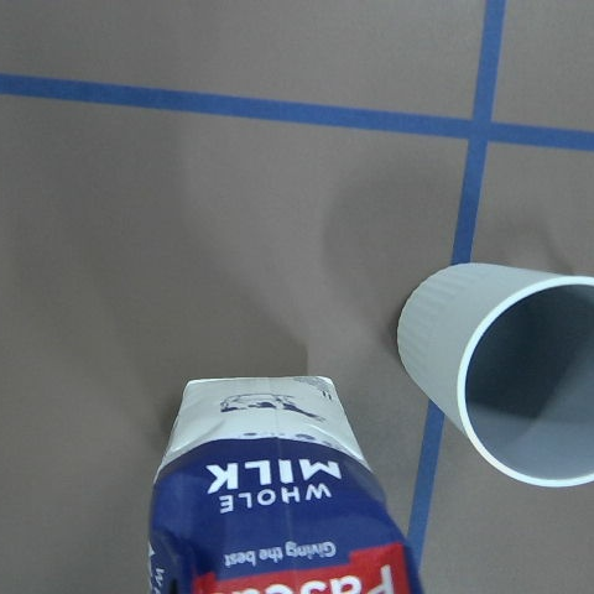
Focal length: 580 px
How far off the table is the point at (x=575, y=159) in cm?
0.0 centimetres
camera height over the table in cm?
30.0 centimetres
